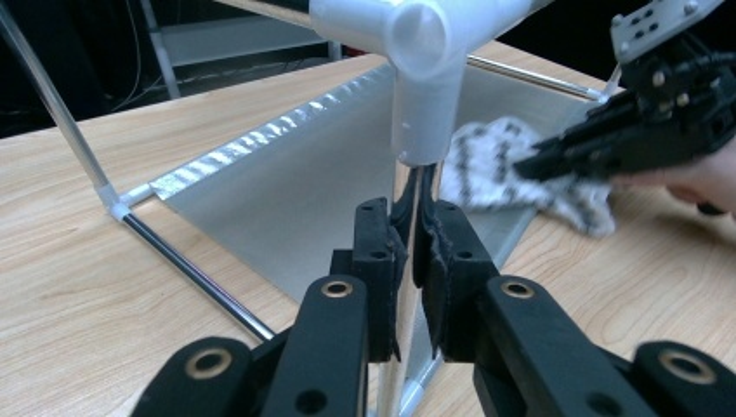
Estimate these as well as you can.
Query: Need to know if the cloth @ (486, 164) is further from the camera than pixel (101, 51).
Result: no
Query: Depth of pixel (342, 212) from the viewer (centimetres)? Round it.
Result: 30 centimetres
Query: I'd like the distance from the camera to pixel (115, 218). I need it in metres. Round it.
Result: 0.29 metres
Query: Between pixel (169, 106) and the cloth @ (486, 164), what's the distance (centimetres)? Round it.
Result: 35 centimetres
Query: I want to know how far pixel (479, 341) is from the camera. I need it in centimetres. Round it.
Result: 8 centimetres
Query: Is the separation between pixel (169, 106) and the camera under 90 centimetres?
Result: yes
